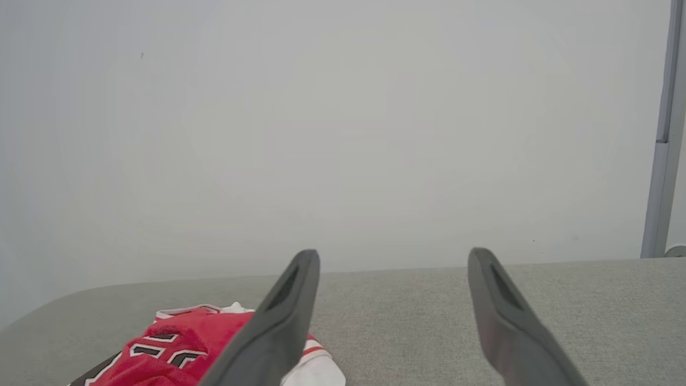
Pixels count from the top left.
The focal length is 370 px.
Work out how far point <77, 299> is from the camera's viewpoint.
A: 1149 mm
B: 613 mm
B
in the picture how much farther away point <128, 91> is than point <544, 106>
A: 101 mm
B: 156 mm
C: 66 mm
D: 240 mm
B
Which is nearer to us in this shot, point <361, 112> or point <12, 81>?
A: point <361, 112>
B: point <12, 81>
A
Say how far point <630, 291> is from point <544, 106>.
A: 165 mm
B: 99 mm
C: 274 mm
C
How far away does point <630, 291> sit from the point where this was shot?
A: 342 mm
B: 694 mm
A
